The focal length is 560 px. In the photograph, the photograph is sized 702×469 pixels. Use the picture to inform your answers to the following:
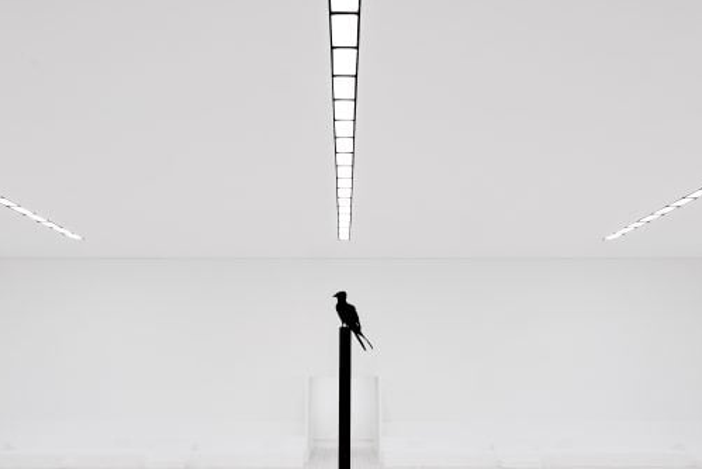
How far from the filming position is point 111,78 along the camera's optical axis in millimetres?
5417

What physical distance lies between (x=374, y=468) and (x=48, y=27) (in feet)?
32.4

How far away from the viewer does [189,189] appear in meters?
8.56

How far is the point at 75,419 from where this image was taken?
12.8 meters

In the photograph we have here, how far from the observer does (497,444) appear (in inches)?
485

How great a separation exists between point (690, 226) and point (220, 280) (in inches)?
403

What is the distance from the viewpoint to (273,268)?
13.9m

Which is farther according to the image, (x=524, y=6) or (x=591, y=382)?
(x=591, y=382)

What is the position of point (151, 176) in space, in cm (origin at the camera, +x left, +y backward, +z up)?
(279, -800, 72)

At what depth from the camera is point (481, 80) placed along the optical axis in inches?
215

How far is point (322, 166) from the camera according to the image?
7644mm

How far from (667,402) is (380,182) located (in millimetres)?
9995

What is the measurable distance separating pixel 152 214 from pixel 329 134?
4689mm

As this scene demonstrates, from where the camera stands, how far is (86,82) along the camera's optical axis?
216 inches

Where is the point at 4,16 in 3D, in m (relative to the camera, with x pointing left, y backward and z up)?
(2.62, -4.54, 1.58)

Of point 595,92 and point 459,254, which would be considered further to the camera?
point 459,254

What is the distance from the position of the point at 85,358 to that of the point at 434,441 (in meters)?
8.74

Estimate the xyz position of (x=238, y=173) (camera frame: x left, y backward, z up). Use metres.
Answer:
(1.55, -7.86, 0.74)

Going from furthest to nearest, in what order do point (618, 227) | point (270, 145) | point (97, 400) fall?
point (97, 400)
point (618, 227)
point (270, 145)

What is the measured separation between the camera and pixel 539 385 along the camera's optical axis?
13228 millimetres

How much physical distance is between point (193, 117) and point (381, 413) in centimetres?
894

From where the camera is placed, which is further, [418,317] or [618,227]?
[418,317]

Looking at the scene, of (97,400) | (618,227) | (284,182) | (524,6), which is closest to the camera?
(524,6)
